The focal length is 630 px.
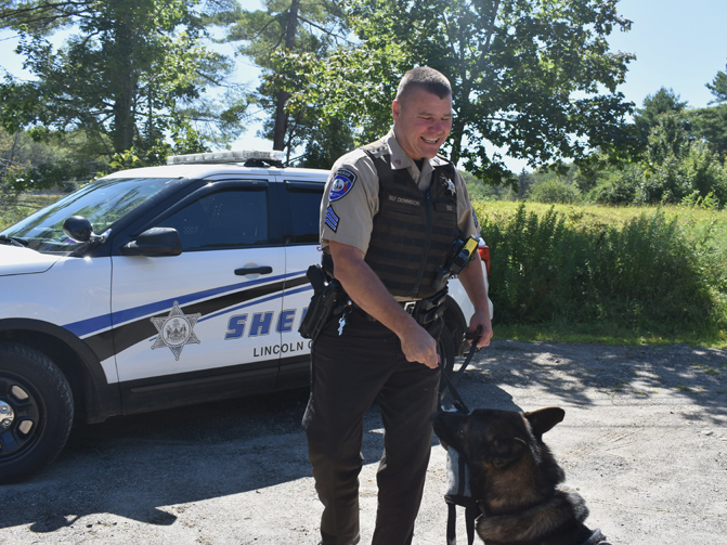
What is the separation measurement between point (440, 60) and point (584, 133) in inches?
126

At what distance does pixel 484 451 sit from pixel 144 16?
11.4 meters

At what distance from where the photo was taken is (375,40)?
12555mm

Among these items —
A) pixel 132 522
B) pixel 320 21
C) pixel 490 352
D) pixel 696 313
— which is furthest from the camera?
pixel 320 21

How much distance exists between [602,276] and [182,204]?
7570mm

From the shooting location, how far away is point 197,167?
14.5ft

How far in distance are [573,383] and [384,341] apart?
436cm

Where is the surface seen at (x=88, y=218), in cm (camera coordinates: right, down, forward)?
(-179, -35, 418)

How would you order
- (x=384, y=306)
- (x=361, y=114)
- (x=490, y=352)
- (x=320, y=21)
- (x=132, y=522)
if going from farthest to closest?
1. (x=320, y=21)
2. (x=361, y=114)
3. (x=490, y=352)
4. (x=132, y=522)
5. (x=384, y=306)

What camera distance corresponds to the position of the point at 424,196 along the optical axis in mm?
2405

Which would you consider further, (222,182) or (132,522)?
(222,182)

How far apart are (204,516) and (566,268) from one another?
25.1ft

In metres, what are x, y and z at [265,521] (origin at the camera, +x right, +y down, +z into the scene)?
(-0.48, 1.24, 3.18)

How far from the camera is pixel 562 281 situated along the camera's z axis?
9.64 m

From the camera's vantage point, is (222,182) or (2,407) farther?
(222,182)

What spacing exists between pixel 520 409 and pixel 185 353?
8.94 feet

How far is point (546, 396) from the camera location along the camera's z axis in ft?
18.3

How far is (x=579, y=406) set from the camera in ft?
17.3

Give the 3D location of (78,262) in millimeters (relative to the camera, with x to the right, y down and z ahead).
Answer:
(-1639, -56, 3706)

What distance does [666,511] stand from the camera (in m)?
3.29

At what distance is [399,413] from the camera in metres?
2.43

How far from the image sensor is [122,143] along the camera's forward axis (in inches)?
488

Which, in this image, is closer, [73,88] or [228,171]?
[228,171]
